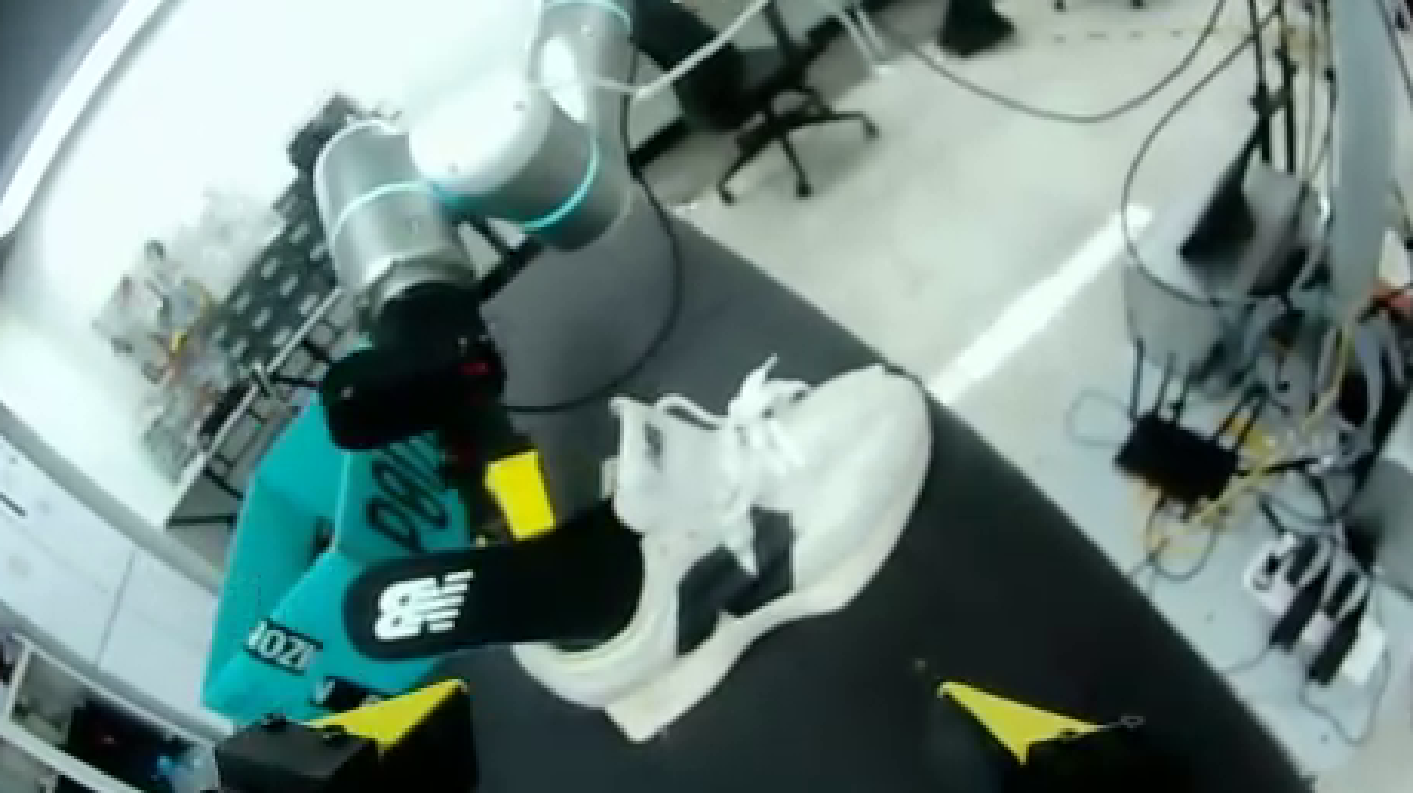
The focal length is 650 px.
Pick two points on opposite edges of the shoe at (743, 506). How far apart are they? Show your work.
True size ≈ 24.1 cm
Endpoints: (652, 736), (793, 382)
Apparent size = √((793 - 652)² + (736 - 382)²) = 381 px
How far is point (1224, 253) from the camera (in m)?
0.763
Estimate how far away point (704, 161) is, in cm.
285.0
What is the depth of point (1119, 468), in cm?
93.8
